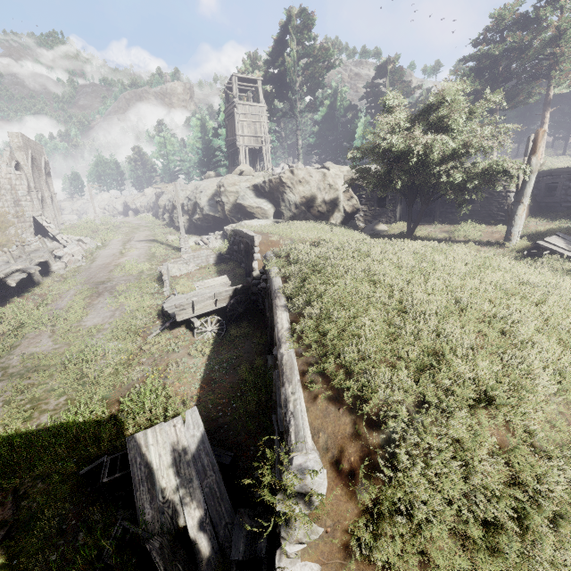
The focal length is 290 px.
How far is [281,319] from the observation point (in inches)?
224

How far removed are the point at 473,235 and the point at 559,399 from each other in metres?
14.2

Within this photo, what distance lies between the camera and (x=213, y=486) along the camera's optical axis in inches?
202

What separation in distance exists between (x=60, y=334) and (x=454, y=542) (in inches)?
505

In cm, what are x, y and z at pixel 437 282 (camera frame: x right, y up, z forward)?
(293, 6, 551)

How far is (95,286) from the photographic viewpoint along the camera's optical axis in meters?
14.8

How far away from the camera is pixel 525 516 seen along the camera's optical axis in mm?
2834

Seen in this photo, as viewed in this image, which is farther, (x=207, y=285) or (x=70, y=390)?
(x=207, y=285)

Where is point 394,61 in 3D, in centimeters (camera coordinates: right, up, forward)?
(1257, 2581, 3284)

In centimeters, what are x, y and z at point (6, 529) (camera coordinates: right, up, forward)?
(-484, -423, 495)

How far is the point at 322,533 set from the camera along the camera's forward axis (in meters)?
2.89

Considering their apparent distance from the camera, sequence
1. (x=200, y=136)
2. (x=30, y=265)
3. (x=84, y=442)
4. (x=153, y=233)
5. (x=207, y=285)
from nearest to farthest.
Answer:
(x=84, y=442), (x=207, y=285), (x=30, y=265), (x=153, y=233), (x=200, y=136)

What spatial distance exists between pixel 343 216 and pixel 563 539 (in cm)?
2165

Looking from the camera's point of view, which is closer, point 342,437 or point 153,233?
point 342,437

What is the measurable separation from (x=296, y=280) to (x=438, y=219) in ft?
49.2

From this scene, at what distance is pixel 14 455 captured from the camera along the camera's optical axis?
5801 mm

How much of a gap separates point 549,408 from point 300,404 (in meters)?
2.80

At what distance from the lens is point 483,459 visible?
3031 mm

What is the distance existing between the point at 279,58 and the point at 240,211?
21010mm

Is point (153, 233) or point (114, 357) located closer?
point (114, 357)

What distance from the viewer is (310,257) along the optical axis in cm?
803

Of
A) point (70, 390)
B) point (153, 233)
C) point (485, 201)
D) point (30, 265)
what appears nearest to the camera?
point (70, 390)

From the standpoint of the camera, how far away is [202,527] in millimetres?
4766
